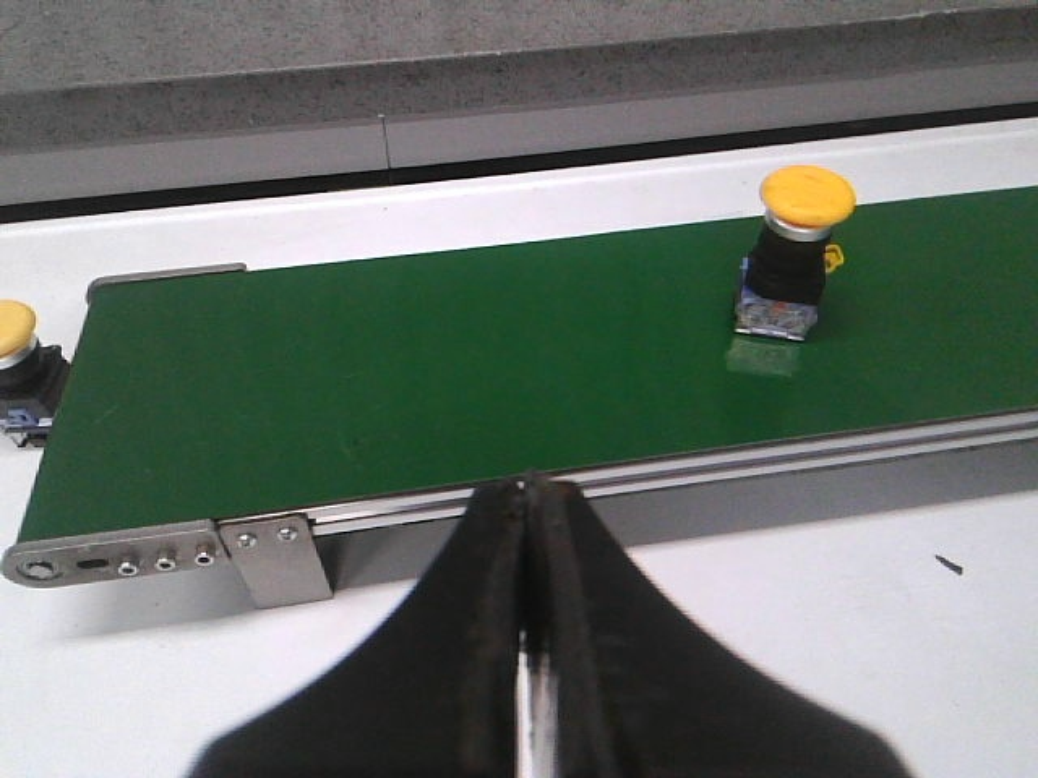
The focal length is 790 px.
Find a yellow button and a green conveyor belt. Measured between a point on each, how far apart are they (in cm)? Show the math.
Yellow button: pixel (805, 195), depth ≈ 34.0 cm
Green conveyor belt: pixel (268, 389), depth ≈ 35.6 cm
Gap across the image ≈ 24.8 cm
Depth gap = 35.6 − 34.0 = 1.6 cm
Straight-line distance = √(gap across the image² + depth gap²) = √(24.8² + 1.6²) = 24.9 cm
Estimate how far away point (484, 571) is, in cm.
8.8
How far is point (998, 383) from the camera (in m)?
0.351
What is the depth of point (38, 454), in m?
0.418
